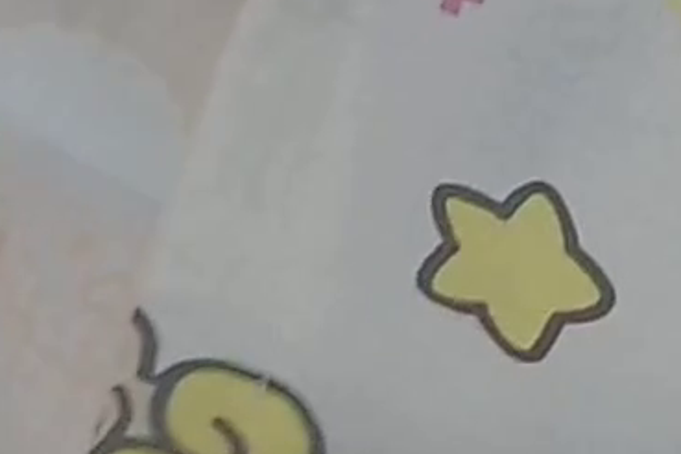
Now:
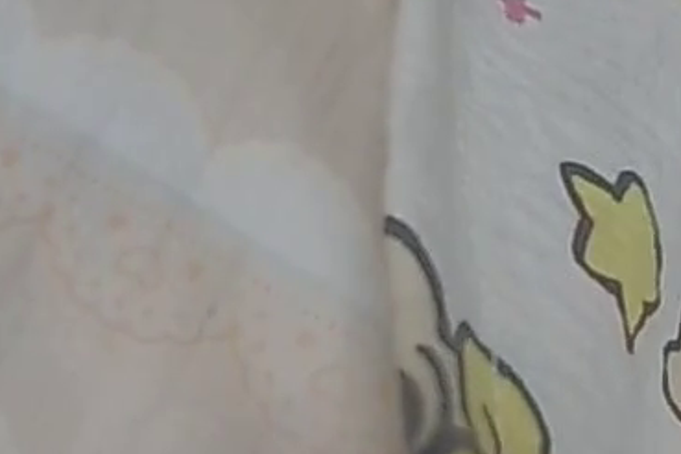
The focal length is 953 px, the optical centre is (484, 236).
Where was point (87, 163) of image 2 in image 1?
[51, 180]
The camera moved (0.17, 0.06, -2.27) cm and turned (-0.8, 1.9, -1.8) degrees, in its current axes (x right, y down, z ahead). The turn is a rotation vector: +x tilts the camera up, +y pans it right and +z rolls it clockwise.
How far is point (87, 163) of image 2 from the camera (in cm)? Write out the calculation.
In image 1: (51, 180)
Lens distortion: too large to triangulate
Depth ≈ 12.0 cm
